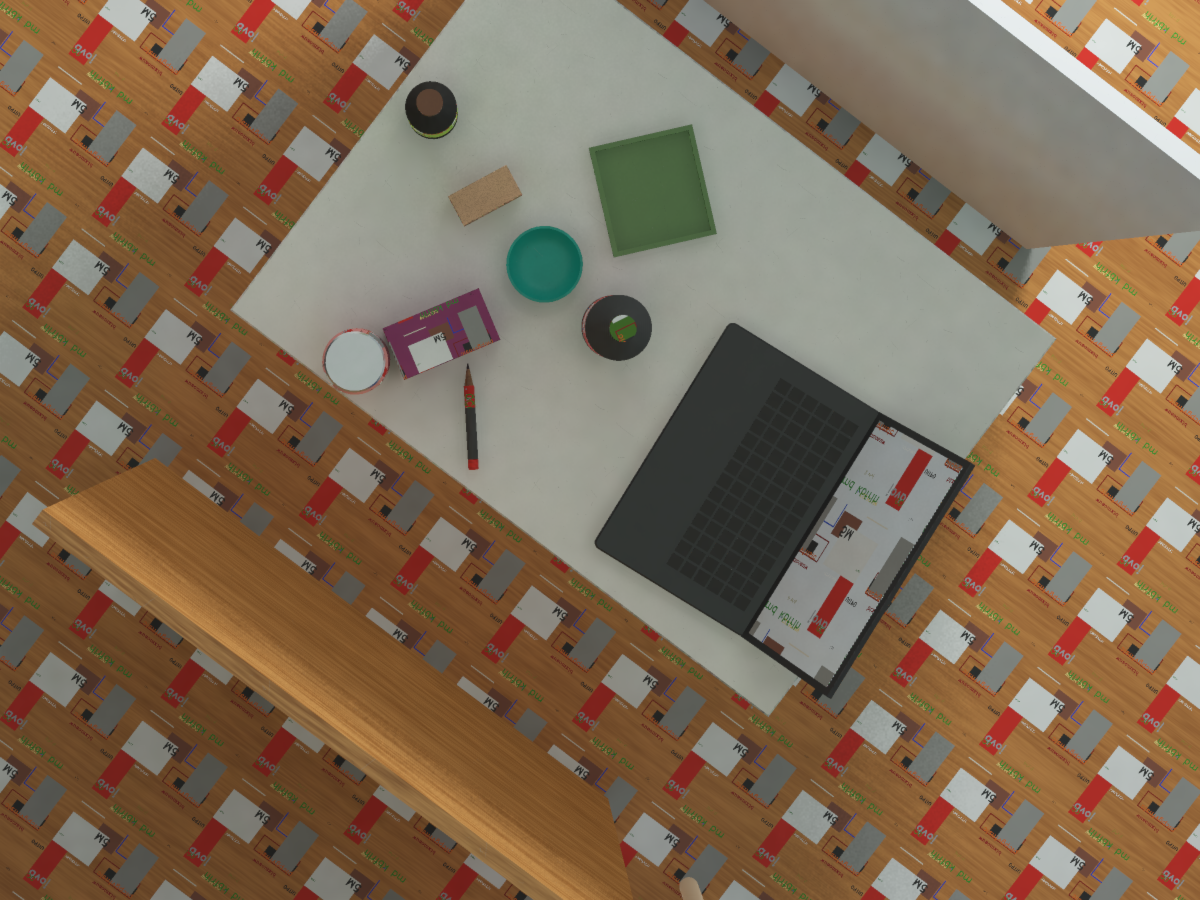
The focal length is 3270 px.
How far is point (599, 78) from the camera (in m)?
3.925
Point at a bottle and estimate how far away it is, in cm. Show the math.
Position in the image: (431, 110)
Opposite edges: (431, 81), (431, 138)
Size in pixels = 138 - 81 = 57 px
True size ≈ 6.8 cm
Depth = focal length · true size / size in pixels = 3270 · 6.8 / 57 = 390.1 cm
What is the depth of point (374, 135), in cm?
391.8
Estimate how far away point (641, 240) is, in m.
3.932
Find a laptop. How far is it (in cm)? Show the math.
Position in the image: (783, 507)
Opposite edges: (713, 619), (851, 395)
Size in pixels = √((851 - 713)² + (619 - 395)²) = 263 px
True size ≈ 31.7 cm
Depth = focal length · true size / size in pixels = 3270 · 31.7 / 263 = 394.1 cm
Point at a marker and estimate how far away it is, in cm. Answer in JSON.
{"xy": [470, 422], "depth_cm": 392.5}
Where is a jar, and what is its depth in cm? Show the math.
Position in the image: (356, 361)
Opposite edges: (326, 375), (385, 346)
Size in pixels = √((385 - 326)² + (375 - 346)²) = 66 px
True size ≈ 7.7 cm
Depth = focal length · true size / size in pixels = 3270 · 7.7 / 66 = 381.5 cm
